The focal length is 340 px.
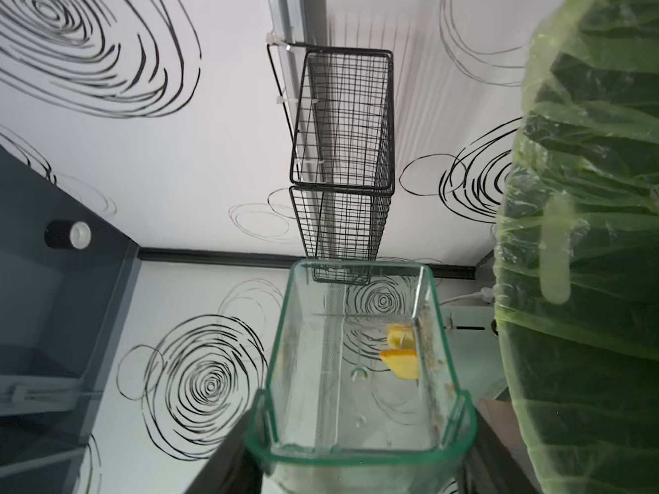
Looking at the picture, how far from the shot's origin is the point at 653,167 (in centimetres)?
16.0

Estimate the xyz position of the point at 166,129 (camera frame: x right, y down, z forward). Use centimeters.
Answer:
(-24.4, -16.6, 52.4)

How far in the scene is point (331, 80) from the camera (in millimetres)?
369

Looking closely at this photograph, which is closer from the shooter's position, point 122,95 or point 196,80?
point 196,80

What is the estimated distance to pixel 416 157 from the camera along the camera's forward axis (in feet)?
1.732

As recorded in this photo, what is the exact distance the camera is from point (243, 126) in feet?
1.633

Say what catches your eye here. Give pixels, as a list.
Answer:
- clear plastic sharpener tray [356,399]

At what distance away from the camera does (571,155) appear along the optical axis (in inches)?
6.52

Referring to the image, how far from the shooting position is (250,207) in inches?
28.45

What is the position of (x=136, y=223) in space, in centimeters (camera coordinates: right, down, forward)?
(-46.3, -5.5, 85.6)

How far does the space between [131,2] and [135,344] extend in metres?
0.806

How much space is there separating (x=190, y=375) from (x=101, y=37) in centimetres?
73.8

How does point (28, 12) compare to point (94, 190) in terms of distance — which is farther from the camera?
point (94, 190)

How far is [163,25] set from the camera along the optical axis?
1.198 feet

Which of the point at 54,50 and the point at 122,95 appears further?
the point at 122,95

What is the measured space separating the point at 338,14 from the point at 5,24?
36.6 centimetres

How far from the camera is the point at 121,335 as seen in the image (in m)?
0.942

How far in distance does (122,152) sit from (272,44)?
385mm
